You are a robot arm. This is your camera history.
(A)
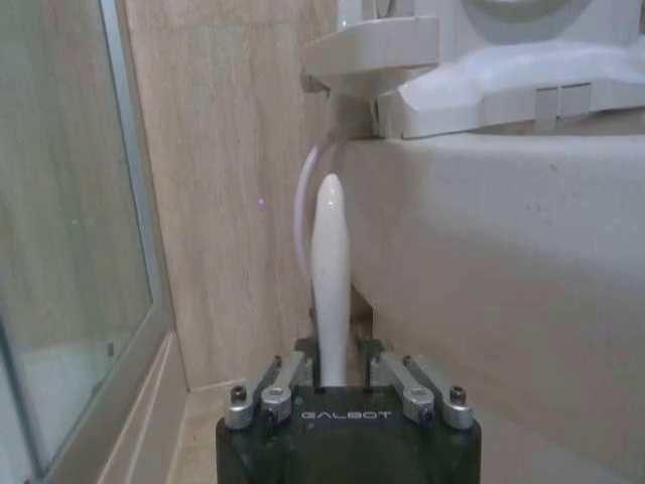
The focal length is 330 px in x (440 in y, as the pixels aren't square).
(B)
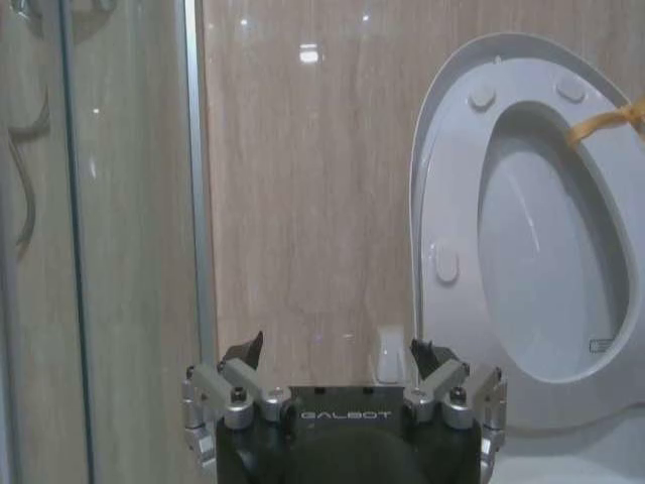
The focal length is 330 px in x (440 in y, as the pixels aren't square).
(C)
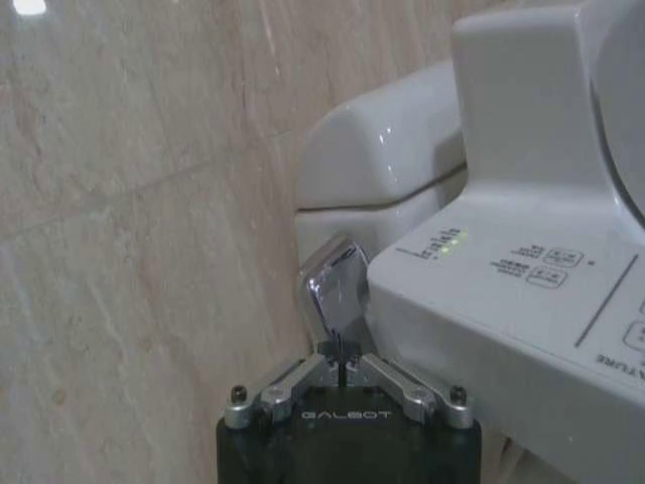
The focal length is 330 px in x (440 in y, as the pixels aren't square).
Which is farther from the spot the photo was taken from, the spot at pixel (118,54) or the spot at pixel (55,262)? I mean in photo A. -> the spot at pixel (118,54)
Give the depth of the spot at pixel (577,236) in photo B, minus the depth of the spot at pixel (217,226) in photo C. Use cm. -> 14.8 cm
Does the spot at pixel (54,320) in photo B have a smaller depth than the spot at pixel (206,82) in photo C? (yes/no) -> no
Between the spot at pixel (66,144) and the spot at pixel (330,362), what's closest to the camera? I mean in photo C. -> the spot at pixel (330,362)
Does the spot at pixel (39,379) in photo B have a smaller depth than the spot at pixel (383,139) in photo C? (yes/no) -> no
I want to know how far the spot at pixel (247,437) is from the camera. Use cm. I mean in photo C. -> approximately 11.2 cm
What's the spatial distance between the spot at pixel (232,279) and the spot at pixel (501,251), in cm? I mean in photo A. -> approximately 48.7 cm
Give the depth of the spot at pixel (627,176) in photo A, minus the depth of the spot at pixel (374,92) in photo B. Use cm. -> -56.1 cm
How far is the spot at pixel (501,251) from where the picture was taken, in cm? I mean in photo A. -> approximately 23.5 cm
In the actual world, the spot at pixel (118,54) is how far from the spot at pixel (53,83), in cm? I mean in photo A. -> approximately 12.0 cm
